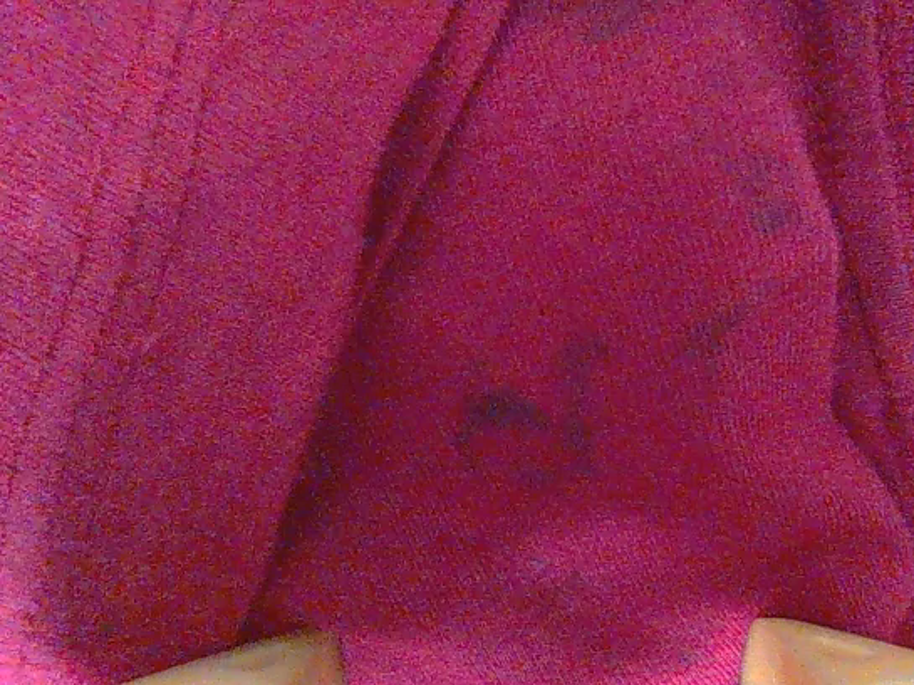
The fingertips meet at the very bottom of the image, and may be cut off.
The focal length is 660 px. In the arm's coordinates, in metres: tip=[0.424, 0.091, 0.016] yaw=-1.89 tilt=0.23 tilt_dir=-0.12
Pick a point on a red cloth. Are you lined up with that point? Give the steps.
Red cloth: pixel (524, 348)
Going straight down, the gripper lands at: (549, 652)
Gap right in the image: about -0.003 m
Gap up in the image: about 0.044 m
Image right, in the arm's axes = (cos(yaw), sin(yaw)) = (cos(-1.89), sin(-1.89)) = (-0.314, -0.949)
Image up, in the arm's axes = (-sin(yaw), cos(yaw)) = (0.949, -0.314)
Move = gap right * image right + gap up * image up = -0.003 * (-0.314, -0.949) + 0.044 * (0.949, -0.314) = (0.043, -0.011) m
New position = tip + move = (0.424, 0.091) + (0.043, -0.011) = (0.467, 0.080) m
Length of the move = sqrt(0.043^2 + (-0.011)^2) = 0.044 m
Lined up (within 0.02 m)? 0.044 >= 0.02, so no
